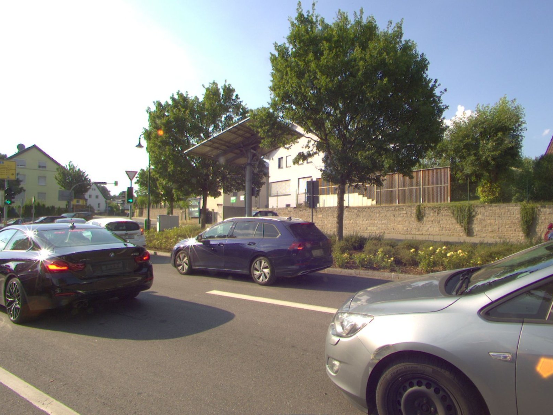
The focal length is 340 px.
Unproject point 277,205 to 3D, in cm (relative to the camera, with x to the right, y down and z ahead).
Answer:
(10, -24, 4329)

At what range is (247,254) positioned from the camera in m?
7.68

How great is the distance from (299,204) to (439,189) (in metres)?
13.6

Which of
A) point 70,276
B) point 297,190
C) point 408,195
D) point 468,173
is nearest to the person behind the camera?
point 70,276

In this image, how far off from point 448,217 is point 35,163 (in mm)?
67433

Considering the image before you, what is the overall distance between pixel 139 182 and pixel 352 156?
2367 cm

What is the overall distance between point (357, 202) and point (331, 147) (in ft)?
65.6

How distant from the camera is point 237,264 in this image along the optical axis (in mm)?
7885

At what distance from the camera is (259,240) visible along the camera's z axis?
7.61 metres

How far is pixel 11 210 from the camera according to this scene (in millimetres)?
47778

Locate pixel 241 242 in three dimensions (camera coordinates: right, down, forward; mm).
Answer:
(-795, 777, 7778)

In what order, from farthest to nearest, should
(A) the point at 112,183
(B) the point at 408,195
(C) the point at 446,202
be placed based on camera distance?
(A) the point at 112,183
(B) the point at 408,195
(C) the point at 446,202

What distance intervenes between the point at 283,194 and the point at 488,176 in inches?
985

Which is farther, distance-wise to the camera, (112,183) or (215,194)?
(112,183)

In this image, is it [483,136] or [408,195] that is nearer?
[483,136]

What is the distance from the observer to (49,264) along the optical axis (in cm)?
490

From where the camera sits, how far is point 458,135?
768 inches

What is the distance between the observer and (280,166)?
142 feet

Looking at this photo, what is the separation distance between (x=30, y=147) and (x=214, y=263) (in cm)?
6844

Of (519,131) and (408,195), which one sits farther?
(408,195)

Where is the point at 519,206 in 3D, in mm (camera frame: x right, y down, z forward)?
(13565, -31, 18165)

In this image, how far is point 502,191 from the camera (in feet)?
66.9

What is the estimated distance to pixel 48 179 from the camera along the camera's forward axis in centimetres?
6306
